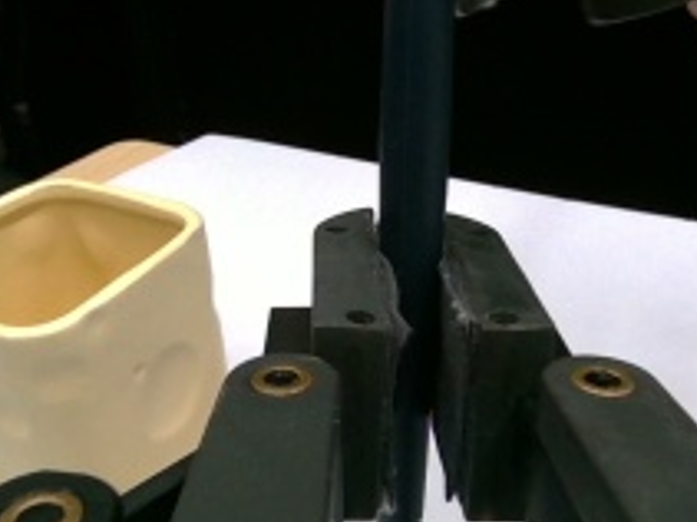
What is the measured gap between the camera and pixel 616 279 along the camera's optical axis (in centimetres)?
40.0

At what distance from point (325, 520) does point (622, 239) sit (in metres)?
0.415

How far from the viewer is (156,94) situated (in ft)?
4.684

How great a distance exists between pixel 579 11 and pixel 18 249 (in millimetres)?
947

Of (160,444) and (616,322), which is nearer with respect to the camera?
(160,444)

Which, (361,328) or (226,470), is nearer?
(226,470)

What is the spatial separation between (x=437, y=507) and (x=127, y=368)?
0.131 metres

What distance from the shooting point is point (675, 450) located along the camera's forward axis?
0.063m

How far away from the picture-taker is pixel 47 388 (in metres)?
0.197

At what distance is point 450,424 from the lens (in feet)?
0.293

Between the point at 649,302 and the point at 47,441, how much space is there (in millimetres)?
302

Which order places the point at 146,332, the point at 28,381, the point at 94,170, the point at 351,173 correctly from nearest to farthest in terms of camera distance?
the point at 28,381, the point at 146,332, the point at 351,173, the point at 94,170

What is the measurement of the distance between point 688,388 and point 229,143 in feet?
1.313

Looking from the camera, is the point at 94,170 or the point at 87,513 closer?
the point at 87,513

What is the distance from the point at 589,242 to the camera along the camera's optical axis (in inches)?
17.03

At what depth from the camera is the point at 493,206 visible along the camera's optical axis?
47.9 cm

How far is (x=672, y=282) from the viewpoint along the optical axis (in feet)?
1.291

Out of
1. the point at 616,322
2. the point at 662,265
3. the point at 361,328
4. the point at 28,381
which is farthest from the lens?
the point at 662,265

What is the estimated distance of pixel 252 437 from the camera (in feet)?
0.213

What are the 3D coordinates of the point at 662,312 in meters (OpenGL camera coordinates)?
(0.163, -0.027, -0.370)

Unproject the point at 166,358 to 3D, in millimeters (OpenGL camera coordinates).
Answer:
(-58, -32, -231)

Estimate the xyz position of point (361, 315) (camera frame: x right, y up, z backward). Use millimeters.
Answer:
(2, -6, -84)
